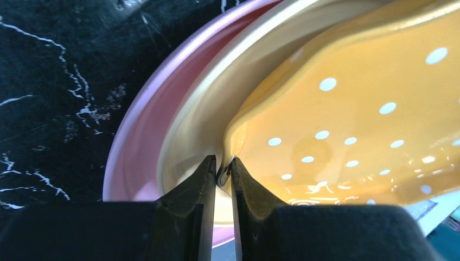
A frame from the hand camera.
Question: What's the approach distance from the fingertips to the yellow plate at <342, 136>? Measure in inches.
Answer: 0.2 inches.

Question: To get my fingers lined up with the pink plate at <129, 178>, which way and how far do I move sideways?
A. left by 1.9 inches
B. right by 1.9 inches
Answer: A

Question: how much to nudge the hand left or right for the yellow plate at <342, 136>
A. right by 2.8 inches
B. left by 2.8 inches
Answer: A

